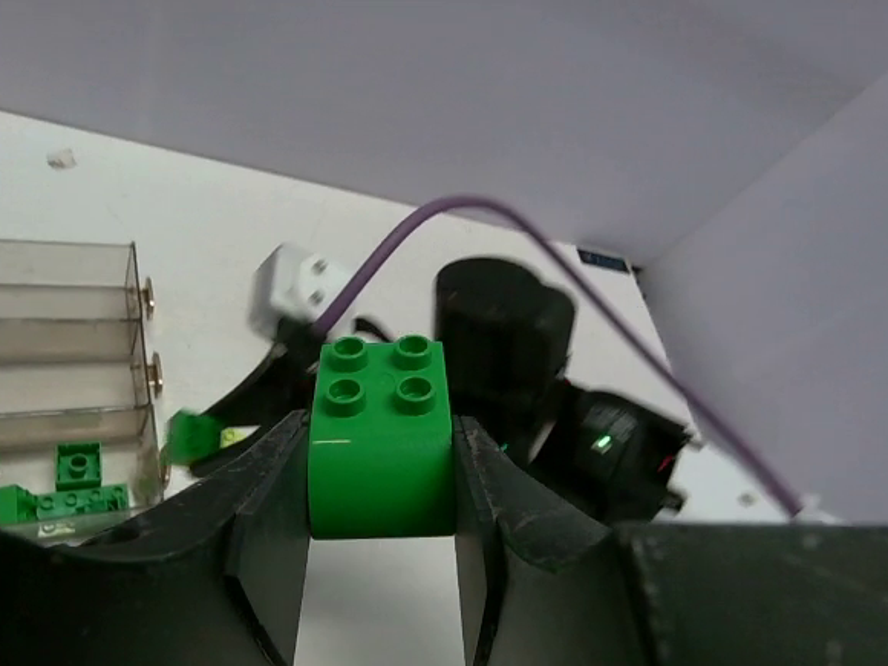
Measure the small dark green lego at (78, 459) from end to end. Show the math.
Actual size ≈ 3.7 cm
Edges: (78, 443), (78, 489)
Size in the image = 489 − 443 = 46 px
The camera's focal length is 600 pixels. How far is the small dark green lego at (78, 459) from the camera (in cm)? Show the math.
Distance = focal length × actual size / size in the image = 600 × 3.7 / 46 = 48.3 cm
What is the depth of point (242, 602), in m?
0.081
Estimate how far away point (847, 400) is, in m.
0.749
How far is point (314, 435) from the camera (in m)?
0.131
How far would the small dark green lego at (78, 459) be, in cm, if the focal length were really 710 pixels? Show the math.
Distance = focal length × actual size / size in the image = 710 × 3.7 / 46 = 57.1 cm
